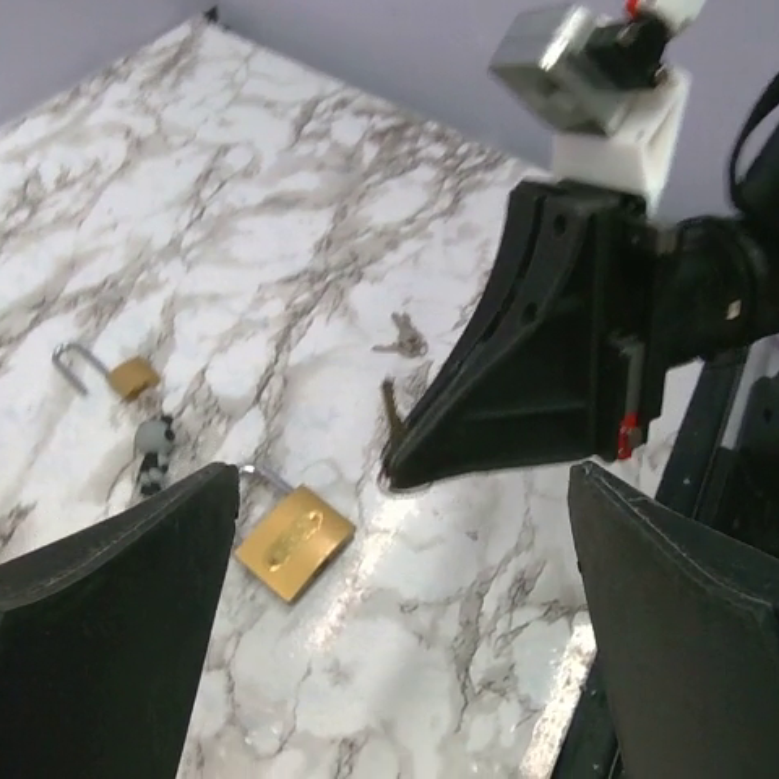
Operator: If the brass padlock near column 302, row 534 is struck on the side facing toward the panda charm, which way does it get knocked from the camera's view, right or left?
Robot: Right
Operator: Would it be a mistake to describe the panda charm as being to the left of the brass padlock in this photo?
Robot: No
